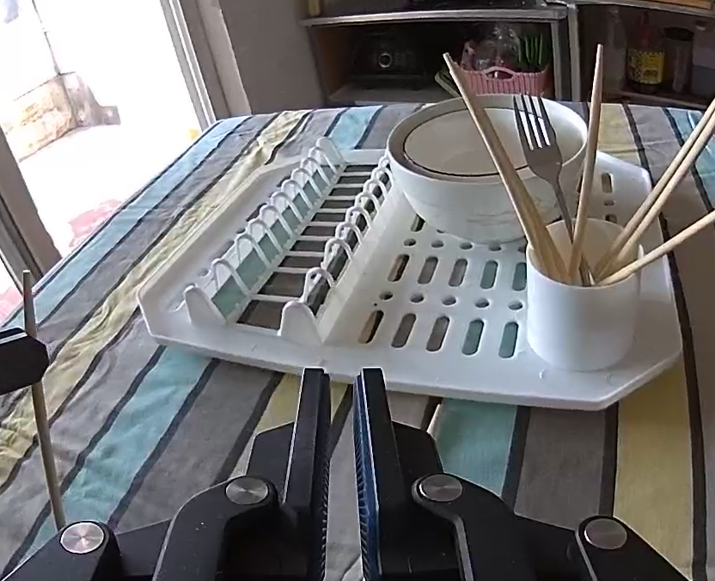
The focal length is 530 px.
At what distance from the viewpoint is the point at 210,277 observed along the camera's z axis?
0.42 meters

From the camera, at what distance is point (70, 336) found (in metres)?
0.41

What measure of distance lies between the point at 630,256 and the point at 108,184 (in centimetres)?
259.4

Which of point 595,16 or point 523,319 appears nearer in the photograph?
point 523,319

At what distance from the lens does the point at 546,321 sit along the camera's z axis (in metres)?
0.28

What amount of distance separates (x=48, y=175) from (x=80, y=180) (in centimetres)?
44.2

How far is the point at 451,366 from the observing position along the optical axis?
0.31m

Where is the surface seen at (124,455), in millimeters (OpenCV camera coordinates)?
(-146, 107, 302)

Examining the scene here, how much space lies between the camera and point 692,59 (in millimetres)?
1167

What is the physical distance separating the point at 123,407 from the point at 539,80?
118.4 centimetres

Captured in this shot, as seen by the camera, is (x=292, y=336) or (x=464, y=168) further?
(x=464, y=168)

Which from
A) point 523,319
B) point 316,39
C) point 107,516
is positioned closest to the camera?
point 107,516

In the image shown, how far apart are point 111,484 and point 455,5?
1.24 meters

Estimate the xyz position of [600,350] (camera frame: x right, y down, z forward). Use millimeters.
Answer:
(133, 34, 267)

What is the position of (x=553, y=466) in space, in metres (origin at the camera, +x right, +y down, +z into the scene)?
(0.102, 0.092, 0.251)

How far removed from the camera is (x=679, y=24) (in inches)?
45.64

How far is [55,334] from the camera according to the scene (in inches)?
16.21

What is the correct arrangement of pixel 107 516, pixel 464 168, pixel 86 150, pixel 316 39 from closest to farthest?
1. pixel 107 516
2. pixel 464 168
3. pixel 316 39
4. pixel 86 150

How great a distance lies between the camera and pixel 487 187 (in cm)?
32.7

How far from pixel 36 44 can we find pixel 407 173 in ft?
11.33

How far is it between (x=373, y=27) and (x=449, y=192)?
1268 mm

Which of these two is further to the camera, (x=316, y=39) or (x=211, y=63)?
(x=316, y=39)

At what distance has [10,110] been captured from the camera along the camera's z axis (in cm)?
290.0
